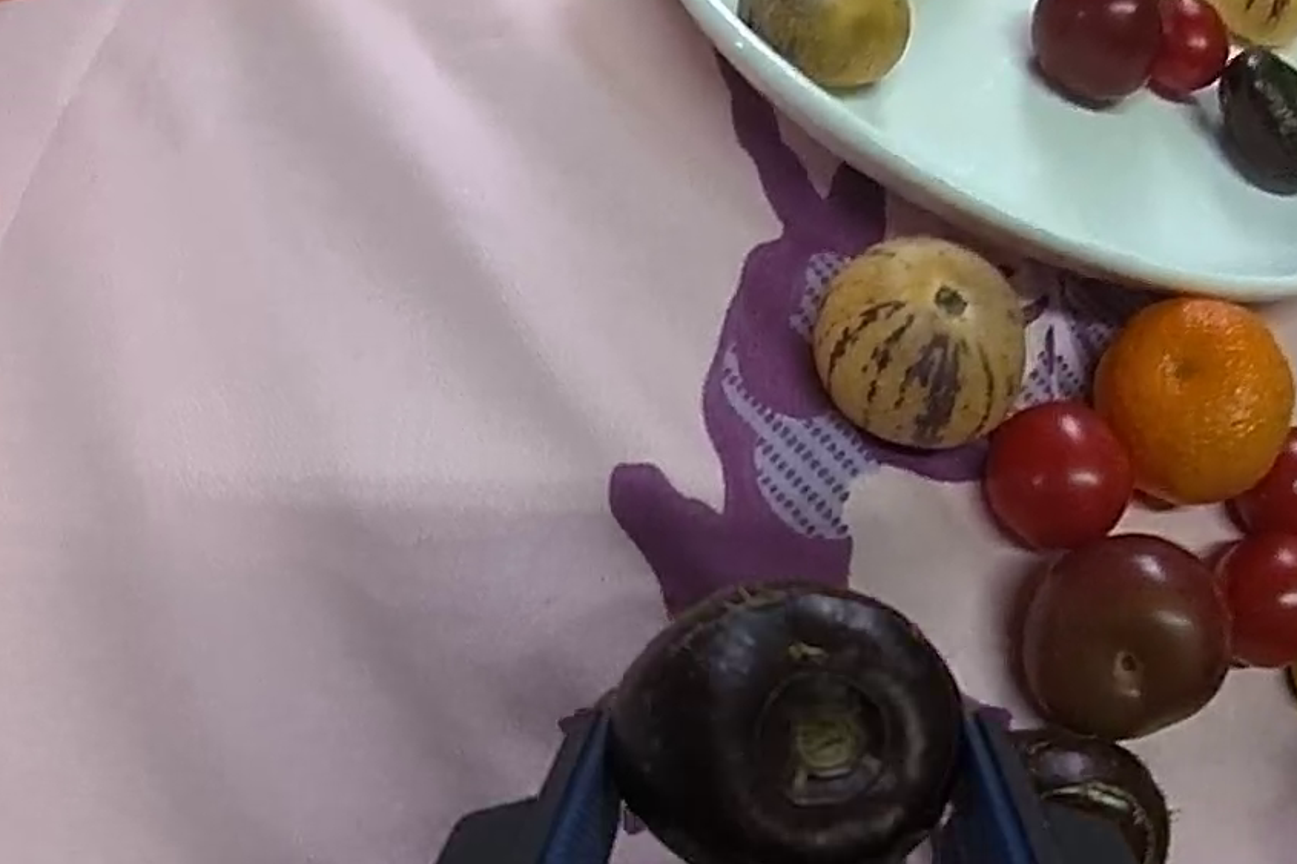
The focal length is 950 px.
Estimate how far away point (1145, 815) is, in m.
0.150
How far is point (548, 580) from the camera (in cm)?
16.8
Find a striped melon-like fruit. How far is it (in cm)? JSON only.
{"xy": [918, 342], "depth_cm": 16.7}
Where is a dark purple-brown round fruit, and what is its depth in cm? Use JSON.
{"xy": [788, 738], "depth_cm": 10.8}
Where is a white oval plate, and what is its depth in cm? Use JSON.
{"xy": [1092, 194], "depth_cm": 22.7}
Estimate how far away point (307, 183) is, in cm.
18.2
